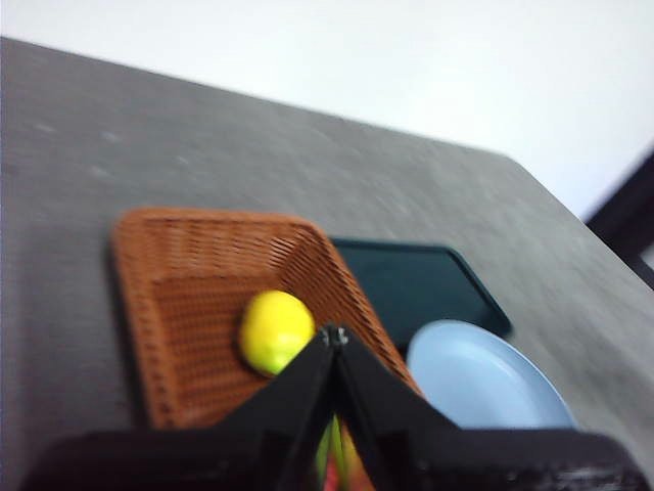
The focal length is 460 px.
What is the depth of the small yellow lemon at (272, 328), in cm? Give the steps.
Physical span ≈ 6.2 cm
Endpoints: (244, 359), (299, 300)
Span in pixels = √((299 − 244)² + (359 − 300)²) = 81 px
Distance = focal length × physical span ÷ span in pixels = 460 × 6.2 ÷ 81 = 35.2 cm
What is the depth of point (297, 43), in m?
0.754
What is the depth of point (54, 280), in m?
0.365
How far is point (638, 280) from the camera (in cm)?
94.7
